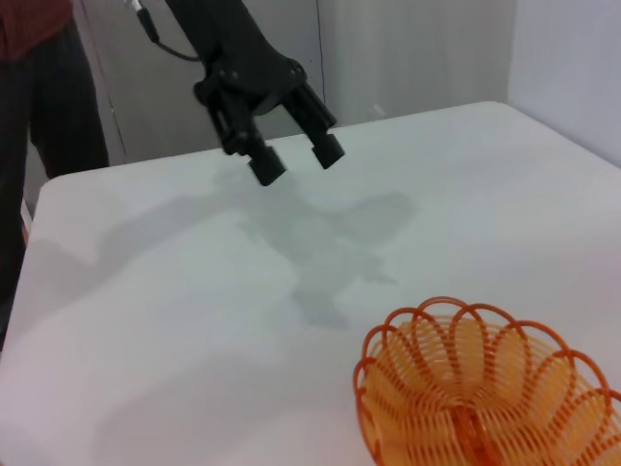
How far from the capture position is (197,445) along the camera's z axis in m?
0.360

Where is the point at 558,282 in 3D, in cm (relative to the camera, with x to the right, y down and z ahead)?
(19.6, 3.9, 48.1)

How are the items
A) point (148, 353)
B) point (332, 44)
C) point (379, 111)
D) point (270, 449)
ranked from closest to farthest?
point (270, 449)
point (148, 353)
point (379, 111)
point (332, 44)

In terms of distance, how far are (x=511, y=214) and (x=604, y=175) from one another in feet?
0.443

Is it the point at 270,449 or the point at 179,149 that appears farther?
the point at 179,149

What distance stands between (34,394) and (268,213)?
27.3cm

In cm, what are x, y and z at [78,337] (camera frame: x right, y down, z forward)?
(-18.1, 7.8, 45.0)

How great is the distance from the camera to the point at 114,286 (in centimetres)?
50.1

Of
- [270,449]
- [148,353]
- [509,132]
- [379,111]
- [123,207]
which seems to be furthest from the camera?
[379,111]

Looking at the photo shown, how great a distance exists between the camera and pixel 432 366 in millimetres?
368

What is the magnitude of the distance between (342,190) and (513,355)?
31.1 cm

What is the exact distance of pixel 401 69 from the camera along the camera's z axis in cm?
128.3

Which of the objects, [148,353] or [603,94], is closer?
[148,353]

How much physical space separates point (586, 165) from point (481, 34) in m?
0.349

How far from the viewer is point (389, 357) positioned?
35.7cm

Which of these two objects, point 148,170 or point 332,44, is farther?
point 332,44

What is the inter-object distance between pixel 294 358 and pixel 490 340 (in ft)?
0.447

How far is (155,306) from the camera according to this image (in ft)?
1.564

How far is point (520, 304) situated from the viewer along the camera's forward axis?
461 millimetres

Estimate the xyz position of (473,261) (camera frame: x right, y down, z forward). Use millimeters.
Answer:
(135, 23, 511)

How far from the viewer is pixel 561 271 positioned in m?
0.493

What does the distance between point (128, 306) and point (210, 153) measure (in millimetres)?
295

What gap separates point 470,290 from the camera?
477mm
